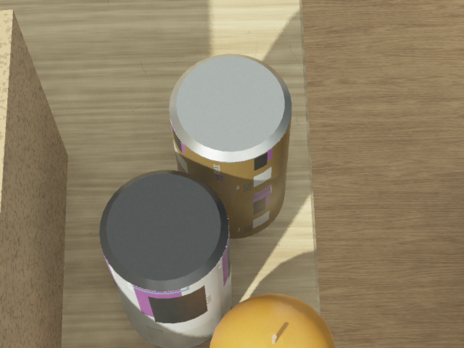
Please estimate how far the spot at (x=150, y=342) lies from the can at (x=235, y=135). 5.9 inches or so.
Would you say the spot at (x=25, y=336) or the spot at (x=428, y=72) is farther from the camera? The spot at (x=428, y=72) is farther.
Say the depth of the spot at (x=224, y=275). Estimated at 21.1 inches.
